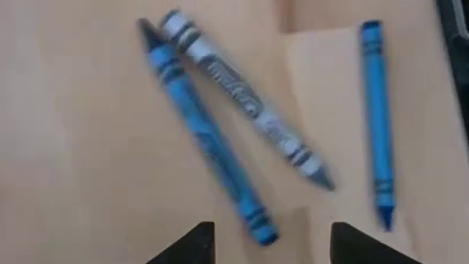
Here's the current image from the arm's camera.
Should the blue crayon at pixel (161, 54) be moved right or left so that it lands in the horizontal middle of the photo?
Right
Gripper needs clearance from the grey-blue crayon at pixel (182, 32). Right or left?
Right
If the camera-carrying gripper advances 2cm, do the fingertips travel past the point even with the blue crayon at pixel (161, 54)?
No
